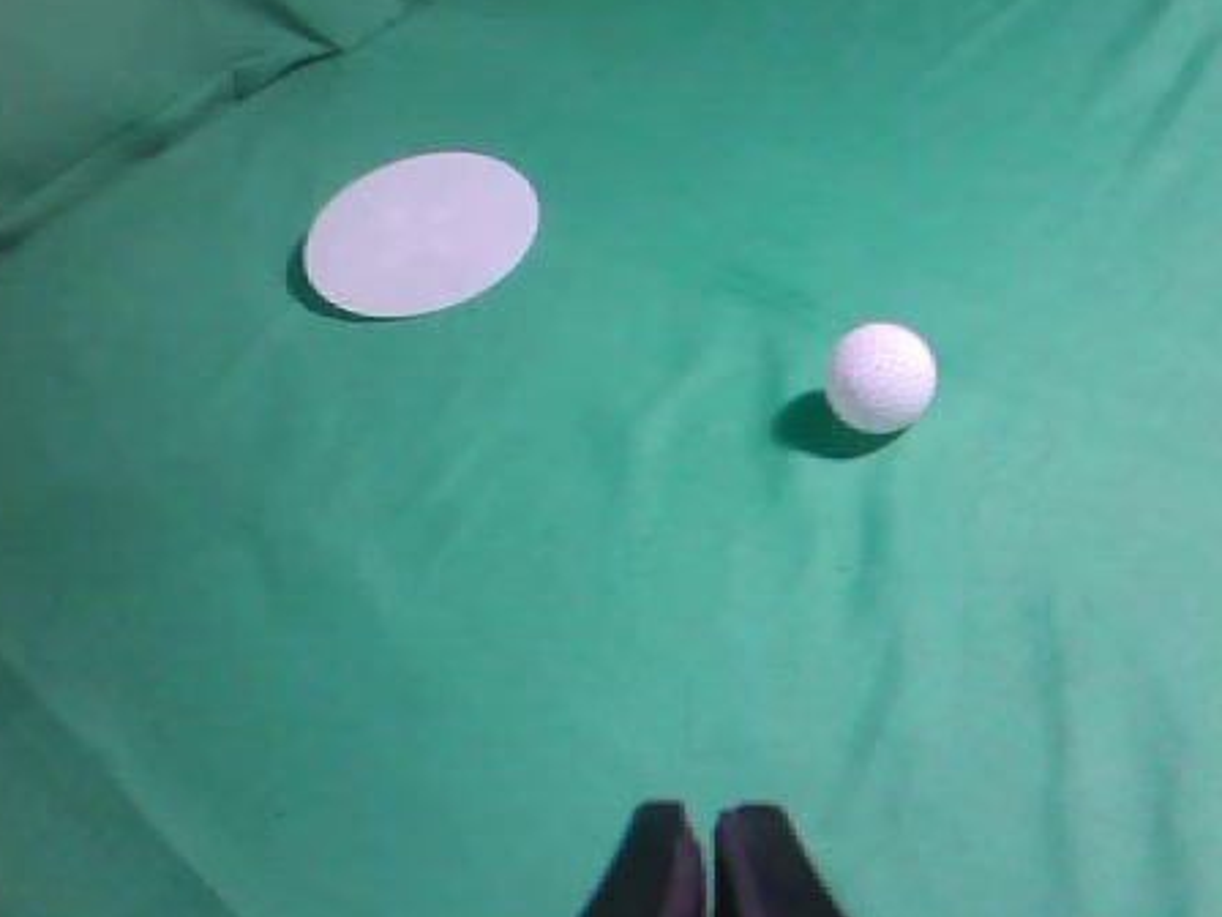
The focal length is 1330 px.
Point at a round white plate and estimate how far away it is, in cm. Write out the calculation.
Position in the image: (424, 230)
Endpoints: (305, 267), (536, 201)
Apparent size = sqrt((536 - 305)^2 + (267 - 201)^2) = 240 px
Real size: about 12.3 cm
Depth = focal length * real size / apparent size = 1330 * 12.3 / 240 = 68.2 cm
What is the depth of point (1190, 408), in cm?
48.1
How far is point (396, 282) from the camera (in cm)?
65.9
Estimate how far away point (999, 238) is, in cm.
57.8
